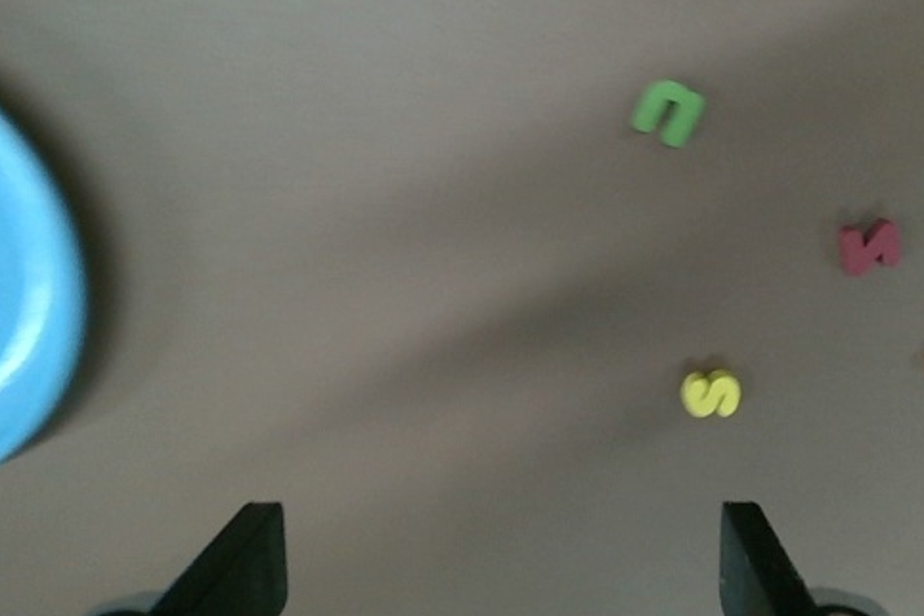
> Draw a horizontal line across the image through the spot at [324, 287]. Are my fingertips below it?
yes
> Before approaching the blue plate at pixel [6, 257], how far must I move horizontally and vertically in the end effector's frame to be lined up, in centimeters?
20.4 left / 4.4 up
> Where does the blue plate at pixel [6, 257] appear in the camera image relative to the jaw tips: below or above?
above
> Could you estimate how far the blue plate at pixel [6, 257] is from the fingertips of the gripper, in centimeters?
24.5
